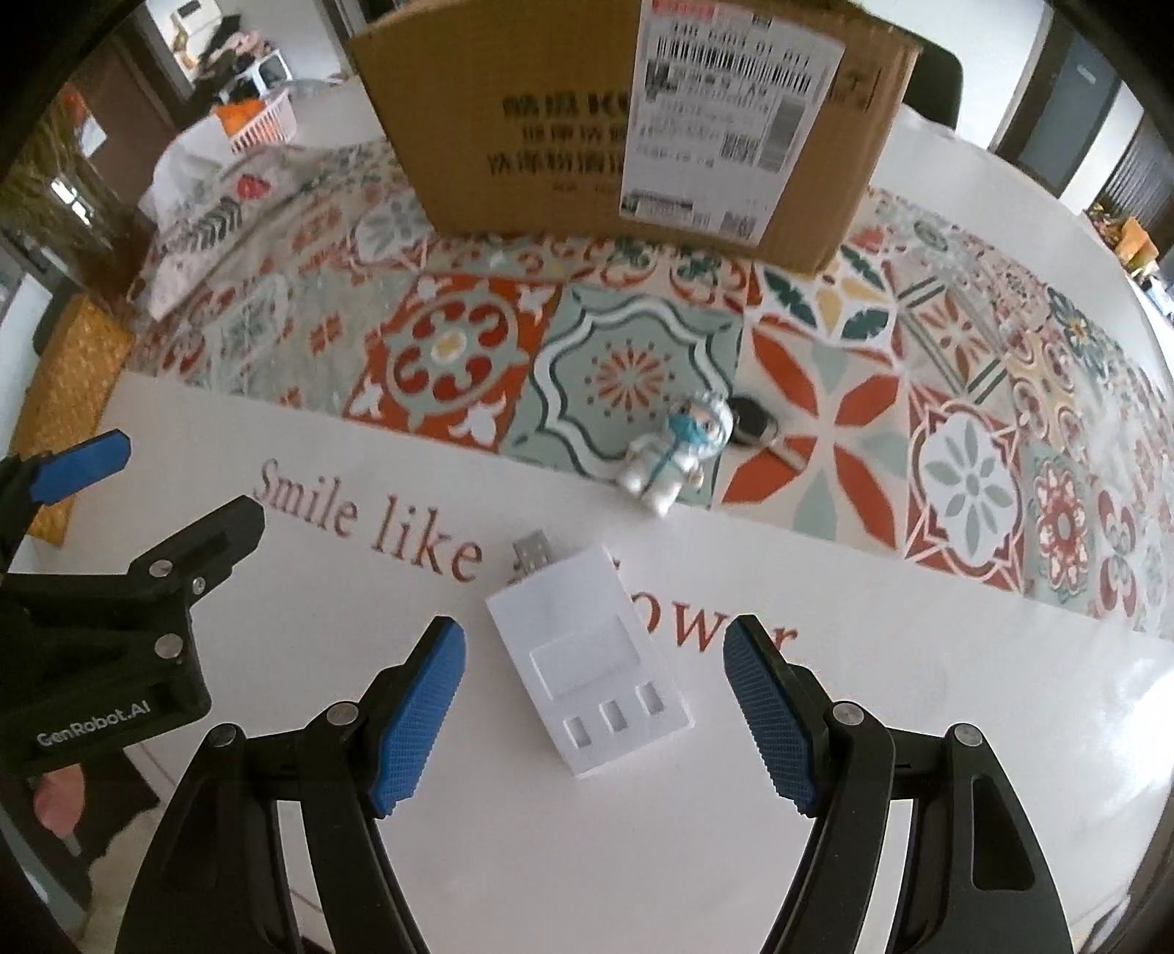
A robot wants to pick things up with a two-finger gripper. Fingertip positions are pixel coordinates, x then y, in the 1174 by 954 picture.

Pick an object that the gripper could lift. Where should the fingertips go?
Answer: [[628, 417], [721, 495]]

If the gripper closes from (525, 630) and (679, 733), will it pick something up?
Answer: No

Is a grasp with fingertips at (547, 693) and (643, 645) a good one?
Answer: No

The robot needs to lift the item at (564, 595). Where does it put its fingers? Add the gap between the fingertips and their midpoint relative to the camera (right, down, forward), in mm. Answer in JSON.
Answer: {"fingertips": [[508, 699], [674, 619]], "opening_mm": 70, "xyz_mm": [-1, 58, 162]}

